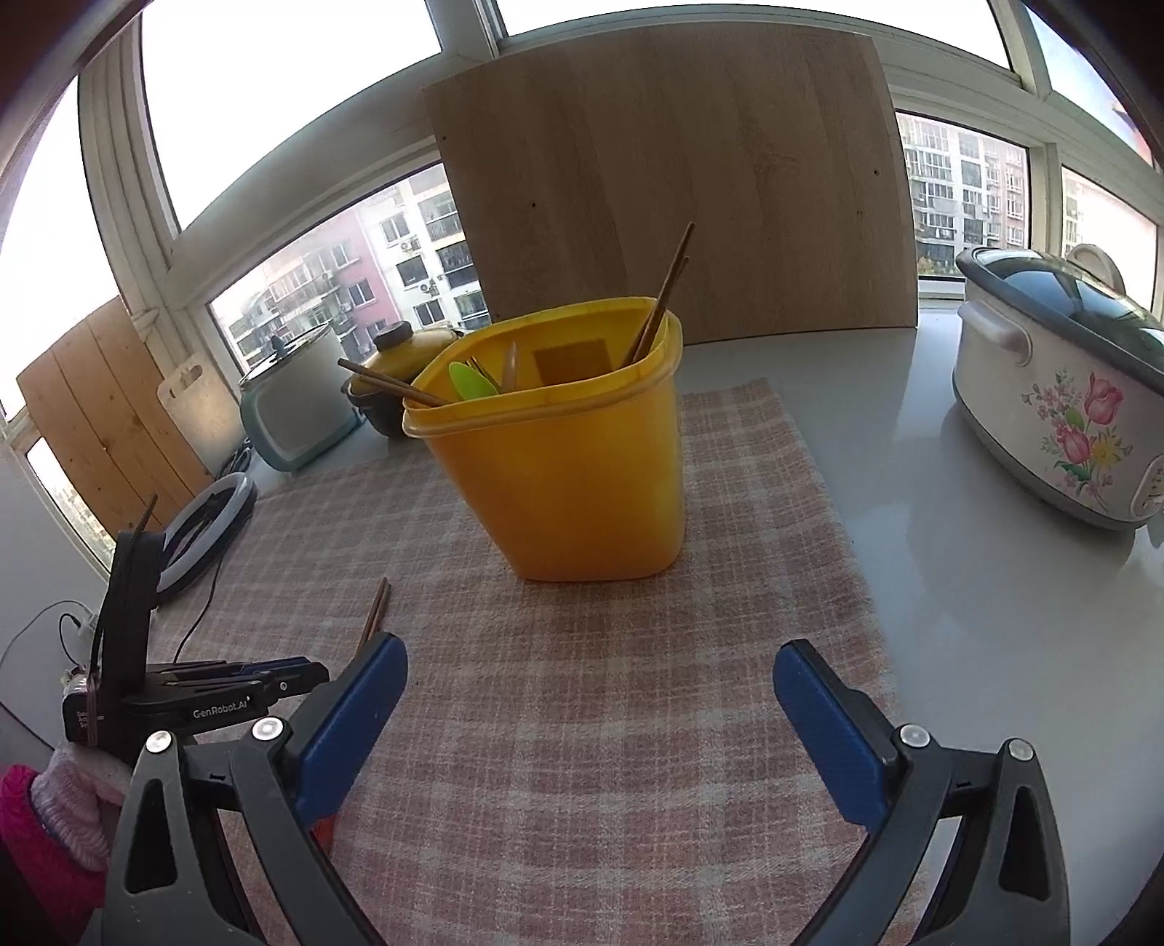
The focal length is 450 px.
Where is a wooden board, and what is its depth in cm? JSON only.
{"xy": [583, 152], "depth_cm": 37.6}
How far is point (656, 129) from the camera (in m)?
0.351
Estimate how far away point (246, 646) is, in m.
0.313
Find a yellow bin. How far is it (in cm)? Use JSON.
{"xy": [567, 468], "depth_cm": 20.6}
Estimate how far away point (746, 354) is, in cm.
46.0
